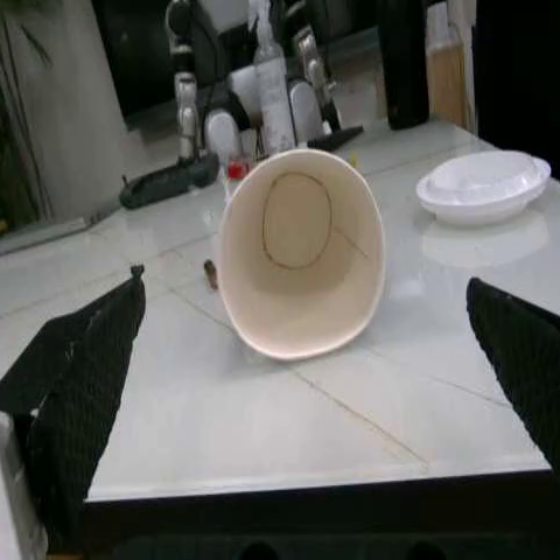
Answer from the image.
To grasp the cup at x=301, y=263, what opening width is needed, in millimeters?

About 90 millimeters

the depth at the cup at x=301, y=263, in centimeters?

About 30.3 centimeters

